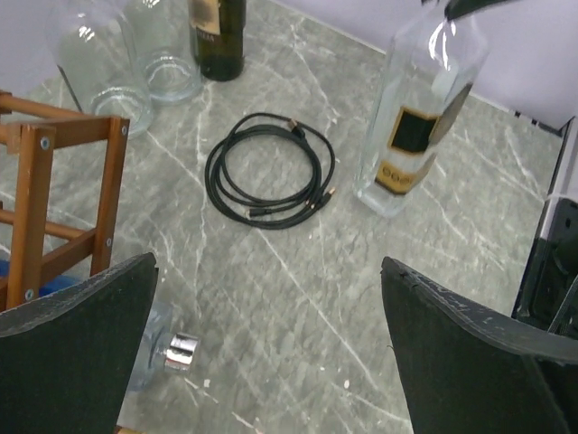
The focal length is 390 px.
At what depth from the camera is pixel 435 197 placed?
21.07 inches

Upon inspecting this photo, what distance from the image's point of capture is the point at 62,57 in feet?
1.372

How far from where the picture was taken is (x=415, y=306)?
11.2 centimetres

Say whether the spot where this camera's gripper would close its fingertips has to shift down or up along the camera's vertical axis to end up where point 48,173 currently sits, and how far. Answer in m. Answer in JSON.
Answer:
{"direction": "up", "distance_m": 0.047}

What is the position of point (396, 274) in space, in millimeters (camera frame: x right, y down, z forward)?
(36, 19, 131)

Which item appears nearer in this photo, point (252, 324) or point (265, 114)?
point (252, 324)

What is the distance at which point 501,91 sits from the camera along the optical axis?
2.158 feet

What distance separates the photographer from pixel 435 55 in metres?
0.300

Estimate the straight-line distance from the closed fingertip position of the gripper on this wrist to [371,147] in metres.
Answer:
0.270

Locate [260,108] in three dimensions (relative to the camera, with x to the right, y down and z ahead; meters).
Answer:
(-0.043, -0.161, 0.582)

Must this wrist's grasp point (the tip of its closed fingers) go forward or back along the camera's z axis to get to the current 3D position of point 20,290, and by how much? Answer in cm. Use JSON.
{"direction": "forward", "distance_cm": 10.2}

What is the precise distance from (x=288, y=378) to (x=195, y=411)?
0.096m

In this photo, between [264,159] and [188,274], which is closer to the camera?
[188,274]

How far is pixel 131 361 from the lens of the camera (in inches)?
4.97

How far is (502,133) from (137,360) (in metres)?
0.603

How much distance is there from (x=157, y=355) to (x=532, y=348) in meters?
0.305

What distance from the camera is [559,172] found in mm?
584

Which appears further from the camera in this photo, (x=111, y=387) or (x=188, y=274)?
(x=188, y=274)

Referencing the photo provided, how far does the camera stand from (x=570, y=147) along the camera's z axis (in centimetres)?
61.4

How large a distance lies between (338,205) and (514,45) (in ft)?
1.311

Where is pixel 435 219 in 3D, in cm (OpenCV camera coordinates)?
(19.4, 0.3, 51.8)

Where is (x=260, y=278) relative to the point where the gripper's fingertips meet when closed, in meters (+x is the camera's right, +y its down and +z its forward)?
(-0.025, 0.053, 0.299)

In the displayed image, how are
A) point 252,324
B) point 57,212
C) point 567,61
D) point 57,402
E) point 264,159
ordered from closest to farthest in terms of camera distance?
point 57,402
point 252,324
point 57,212
point 264,159
point 567,61

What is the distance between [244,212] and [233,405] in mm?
219

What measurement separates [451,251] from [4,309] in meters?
0.462

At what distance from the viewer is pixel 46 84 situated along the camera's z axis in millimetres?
563

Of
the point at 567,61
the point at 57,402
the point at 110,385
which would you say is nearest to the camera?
the point at 57,402
